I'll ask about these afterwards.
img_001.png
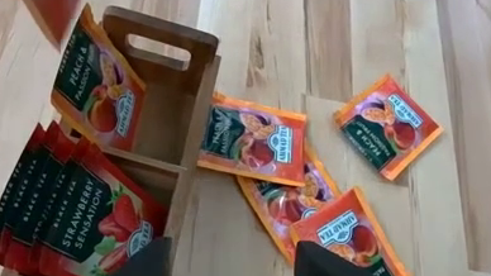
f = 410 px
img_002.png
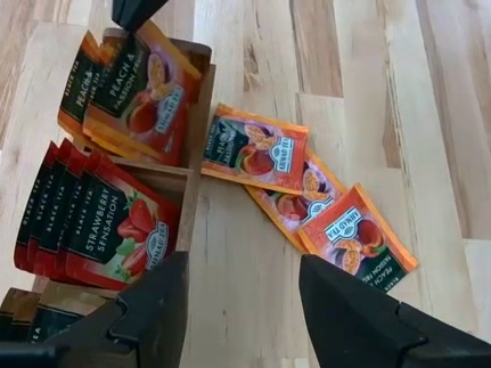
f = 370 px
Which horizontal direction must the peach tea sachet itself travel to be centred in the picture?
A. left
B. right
A
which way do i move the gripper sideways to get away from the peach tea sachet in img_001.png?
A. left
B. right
A
